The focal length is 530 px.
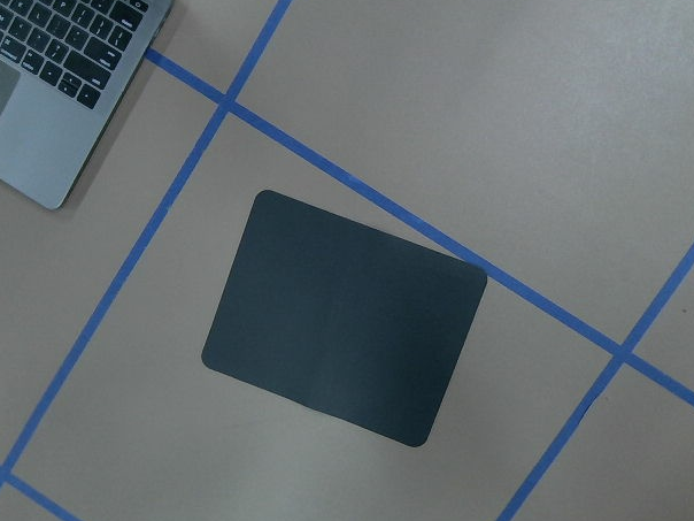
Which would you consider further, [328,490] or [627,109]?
[328,490]

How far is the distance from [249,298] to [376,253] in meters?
0.116

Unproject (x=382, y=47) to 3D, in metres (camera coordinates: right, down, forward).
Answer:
(0.029, -0.176, 0.438)

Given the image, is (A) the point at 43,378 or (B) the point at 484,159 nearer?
(B) the point at 484,159

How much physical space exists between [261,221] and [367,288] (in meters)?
0.107

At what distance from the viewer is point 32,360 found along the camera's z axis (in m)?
0.479

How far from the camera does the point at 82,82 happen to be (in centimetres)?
45.4

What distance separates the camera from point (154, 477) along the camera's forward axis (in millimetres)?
478

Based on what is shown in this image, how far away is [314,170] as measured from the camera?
1.474 feet

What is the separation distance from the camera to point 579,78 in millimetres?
429

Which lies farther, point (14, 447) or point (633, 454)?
point (14, 447)

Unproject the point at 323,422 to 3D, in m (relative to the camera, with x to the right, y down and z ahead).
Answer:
(-0.020, 0.141, 0.463)

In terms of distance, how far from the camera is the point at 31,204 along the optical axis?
0.470 meters

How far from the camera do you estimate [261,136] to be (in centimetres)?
45.1

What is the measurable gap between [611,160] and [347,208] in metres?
0.220

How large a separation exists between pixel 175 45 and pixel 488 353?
0.374 metres

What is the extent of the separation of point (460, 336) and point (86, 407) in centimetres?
33.8

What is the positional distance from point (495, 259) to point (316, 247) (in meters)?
0.151

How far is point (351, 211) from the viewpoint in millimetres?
449

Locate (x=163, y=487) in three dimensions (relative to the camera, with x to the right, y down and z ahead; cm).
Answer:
(-16.5, 20.4, 47.8)

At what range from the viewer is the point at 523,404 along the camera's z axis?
0.449m
